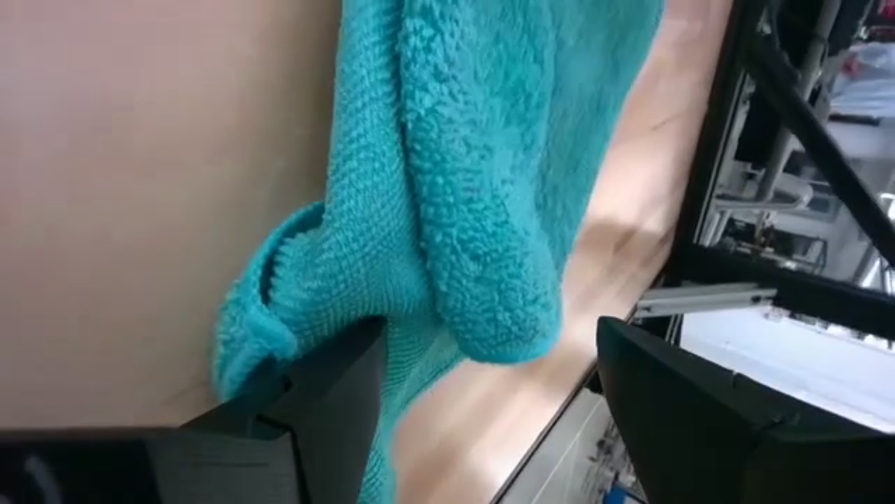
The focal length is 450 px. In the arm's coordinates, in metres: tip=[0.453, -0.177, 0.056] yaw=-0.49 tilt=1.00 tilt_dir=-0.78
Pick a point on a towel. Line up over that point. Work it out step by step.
Towel: at (483, 83)
Going straight down, the gripper lands at: (493, 335)
Offset right in the picture ≈ 0.017 m (as if seen from straight overhead; perspective puts the point's pixel left of the landing spot)
Offset up in the picture ≈ 0.053 m
Picture right, in the arm's axes = (cos(yaw), sin(yaw)) = (cos(-0.49), sin(-0.49)) = (0.882, -0.471)
Picture up, in the arm's axes = (-sin(yaw), cos(yaw)) = (0.471, 0.882)
Move = offset right * picture right + offset up * picture up = 0.017 * (0.882, -0.471) + 0.053 * (0.471, 0.882) = (0.040, 0.039) m
Target = tip + move = (0.453, -0.177) + (0.040, 0.039) = (0.493, -0.138) m
Length of the move = sqrt(0.040^2 + 0.039^2) = 0.056 m
Lined up to begin with (within 0.02 m)? 0.056 >= 0.02, so no
